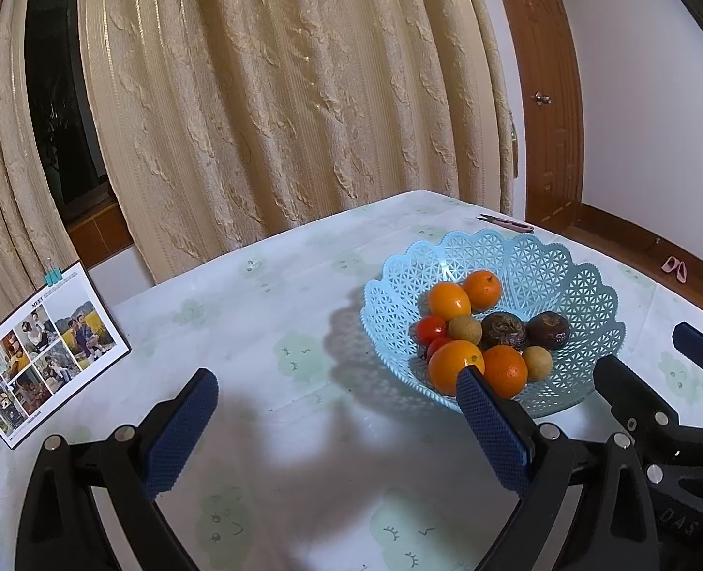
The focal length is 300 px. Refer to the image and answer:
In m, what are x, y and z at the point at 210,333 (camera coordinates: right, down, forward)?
(-0.164, 0.057, 0.318)

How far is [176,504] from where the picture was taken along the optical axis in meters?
0.147

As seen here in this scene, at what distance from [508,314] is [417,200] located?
37.1cm

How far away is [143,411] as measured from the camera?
0.226 metres

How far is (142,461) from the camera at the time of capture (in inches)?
2.06

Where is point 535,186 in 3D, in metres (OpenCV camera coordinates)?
(1.032, -0.546, 1.360)

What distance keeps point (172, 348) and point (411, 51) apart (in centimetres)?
89.1

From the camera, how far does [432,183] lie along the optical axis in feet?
2.822

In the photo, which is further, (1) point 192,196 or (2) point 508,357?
(1) point 192,196

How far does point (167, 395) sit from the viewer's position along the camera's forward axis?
9.53 inches

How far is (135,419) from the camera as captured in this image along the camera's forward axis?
0.712 ft

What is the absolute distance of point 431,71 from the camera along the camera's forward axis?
2.165 ft

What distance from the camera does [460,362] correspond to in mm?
170

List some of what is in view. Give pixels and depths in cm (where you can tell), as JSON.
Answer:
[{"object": "photo card", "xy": [44, 347]}, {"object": "light blue lattice basket", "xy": [547, 266], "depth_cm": 24.7}, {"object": "cream curtain", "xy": [291, 101], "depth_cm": 59.8}]

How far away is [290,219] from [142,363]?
1.458 ft

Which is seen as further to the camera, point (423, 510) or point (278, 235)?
point (278, 235)

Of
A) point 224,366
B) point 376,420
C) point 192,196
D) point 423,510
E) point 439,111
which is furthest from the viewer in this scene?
point 439,111

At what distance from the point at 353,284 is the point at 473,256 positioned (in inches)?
5.58
